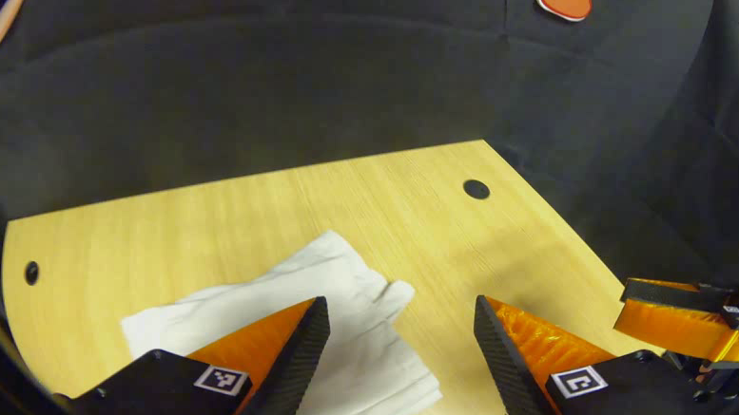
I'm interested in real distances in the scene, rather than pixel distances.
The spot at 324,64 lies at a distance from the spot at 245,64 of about 10.4cm.
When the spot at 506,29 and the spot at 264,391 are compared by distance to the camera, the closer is the spot at 264,391.
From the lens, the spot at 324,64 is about 35.1cm away.
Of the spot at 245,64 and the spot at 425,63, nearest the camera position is the spot at 245,64.
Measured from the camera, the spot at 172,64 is 26.2cm away.
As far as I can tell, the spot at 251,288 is 33.8cm from the camera.
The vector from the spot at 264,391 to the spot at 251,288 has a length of 28.7cm.
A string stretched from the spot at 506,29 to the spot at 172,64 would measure 48.1cm.
